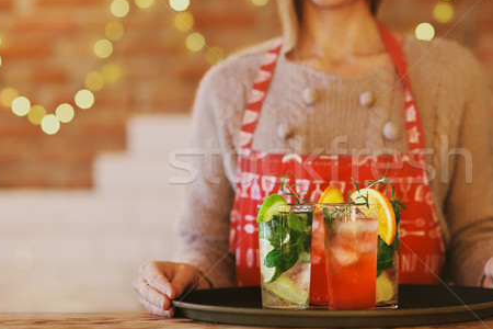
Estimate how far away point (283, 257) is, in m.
0.904
